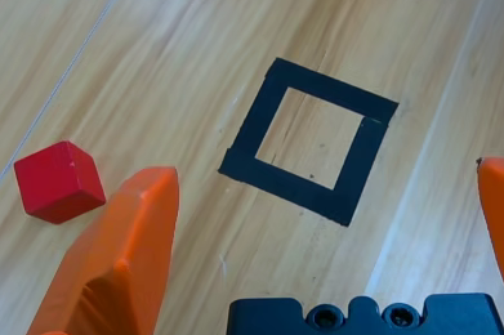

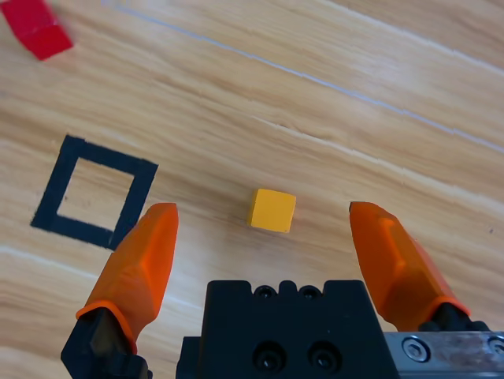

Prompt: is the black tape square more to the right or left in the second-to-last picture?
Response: Right.

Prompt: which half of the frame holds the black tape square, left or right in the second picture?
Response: Left.

